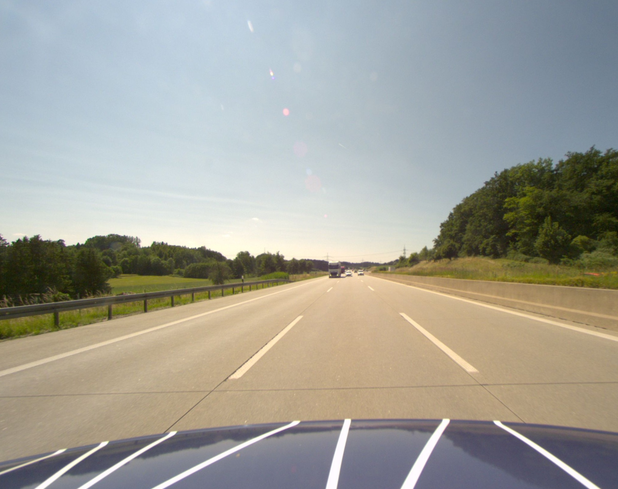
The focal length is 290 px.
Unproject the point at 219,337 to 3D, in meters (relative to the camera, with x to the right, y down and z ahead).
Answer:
(-2.30, 2.50, 7.91)

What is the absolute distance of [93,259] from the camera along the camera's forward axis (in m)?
86.3

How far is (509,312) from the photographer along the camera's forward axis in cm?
924

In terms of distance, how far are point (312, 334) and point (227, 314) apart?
6147 millimetres

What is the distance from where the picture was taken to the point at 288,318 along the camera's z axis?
34.1 ft

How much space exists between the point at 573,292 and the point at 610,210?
8071 cm

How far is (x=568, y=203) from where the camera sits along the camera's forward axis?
6366cm

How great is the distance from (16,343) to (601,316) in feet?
49.1

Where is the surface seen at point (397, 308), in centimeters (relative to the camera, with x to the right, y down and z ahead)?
(374, 266, 1145)

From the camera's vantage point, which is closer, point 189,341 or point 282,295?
point 189,341

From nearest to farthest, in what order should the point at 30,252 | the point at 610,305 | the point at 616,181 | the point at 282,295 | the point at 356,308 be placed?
the point at 610,305 < the point at 356,308 < the point at 282,295 < the point at 616,181 < the point at 30,252

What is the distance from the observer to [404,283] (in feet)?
97.9

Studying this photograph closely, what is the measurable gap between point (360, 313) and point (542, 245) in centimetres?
6950

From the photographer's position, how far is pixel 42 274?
244 feet

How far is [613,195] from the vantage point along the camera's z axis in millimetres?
57914

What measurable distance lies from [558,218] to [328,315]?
273 ft

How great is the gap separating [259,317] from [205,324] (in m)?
1.88

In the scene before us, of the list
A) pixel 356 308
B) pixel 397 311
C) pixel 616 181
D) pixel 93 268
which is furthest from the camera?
pixel 93 268

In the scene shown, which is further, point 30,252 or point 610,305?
point 30,252

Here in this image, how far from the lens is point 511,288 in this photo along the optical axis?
9.92 m

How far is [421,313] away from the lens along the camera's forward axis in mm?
9930

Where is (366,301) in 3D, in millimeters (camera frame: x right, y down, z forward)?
(3128, 2999, 14792)

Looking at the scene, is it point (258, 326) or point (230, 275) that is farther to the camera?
point (230, 275)
